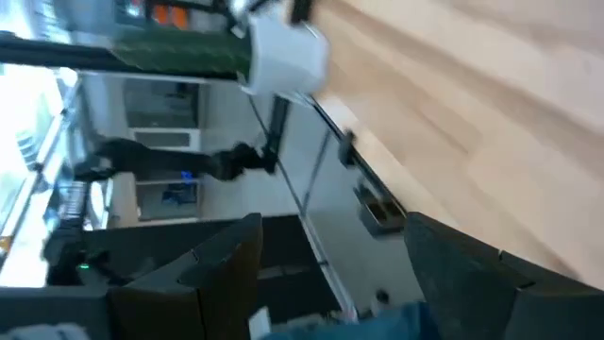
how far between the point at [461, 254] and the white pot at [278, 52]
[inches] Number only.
20
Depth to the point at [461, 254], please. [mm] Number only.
73
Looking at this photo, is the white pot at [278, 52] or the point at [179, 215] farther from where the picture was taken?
point at [179, 215]
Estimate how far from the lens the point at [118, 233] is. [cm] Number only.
217
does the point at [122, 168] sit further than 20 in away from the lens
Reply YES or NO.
YES.
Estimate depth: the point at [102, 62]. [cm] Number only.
53
